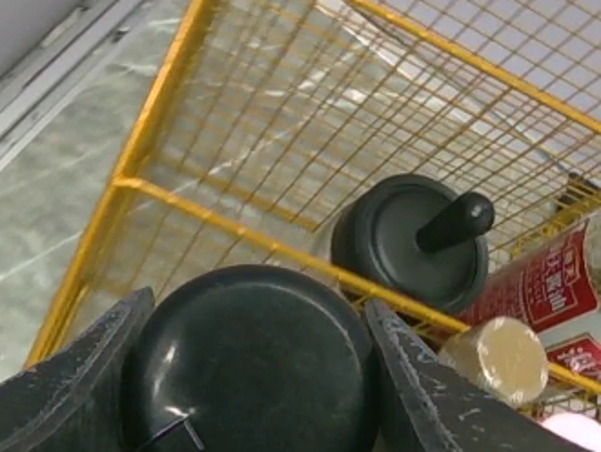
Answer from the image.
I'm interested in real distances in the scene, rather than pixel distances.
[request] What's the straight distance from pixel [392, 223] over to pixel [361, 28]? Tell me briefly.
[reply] About 26.7 cm, straight-line.
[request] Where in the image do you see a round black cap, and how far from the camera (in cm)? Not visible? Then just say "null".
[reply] [250, 400], 10.6 cm
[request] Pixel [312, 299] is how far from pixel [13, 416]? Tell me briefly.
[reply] The distance is about 4.8 cm.
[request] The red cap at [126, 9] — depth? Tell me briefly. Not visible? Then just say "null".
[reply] null
